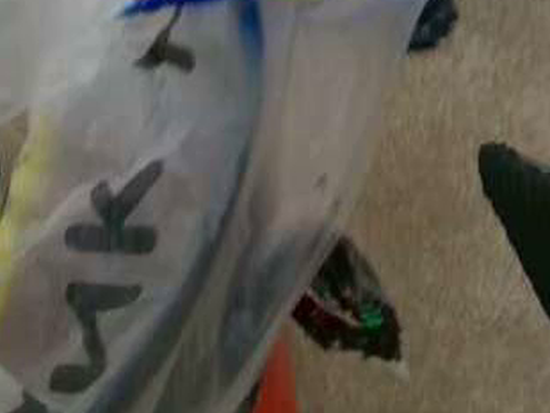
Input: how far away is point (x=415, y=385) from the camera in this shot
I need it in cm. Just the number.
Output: 38.2
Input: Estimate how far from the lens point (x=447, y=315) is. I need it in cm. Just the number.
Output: 39.7
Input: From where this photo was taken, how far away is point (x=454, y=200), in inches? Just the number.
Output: 17.0
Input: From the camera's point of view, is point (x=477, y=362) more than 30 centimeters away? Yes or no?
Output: yes
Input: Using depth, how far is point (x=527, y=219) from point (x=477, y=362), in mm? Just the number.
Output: 284
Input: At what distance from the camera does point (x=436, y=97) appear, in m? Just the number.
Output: 0.470
